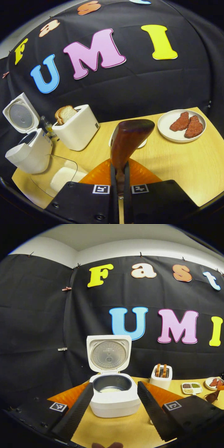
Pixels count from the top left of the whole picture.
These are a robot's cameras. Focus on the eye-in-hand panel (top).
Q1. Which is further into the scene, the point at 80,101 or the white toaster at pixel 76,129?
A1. I think the point at 80,101.

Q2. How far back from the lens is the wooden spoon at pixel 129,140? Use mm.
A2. Maybe 78 mm.

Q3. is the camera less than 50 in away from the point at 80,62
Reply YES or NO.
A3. YES

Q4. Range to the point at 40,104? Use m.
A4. Around 0.726 m.

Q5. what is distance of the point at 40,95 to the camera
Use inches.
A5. 27.2 in.

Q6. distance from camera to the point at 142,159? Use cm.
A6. Roughly 27.1 cm.

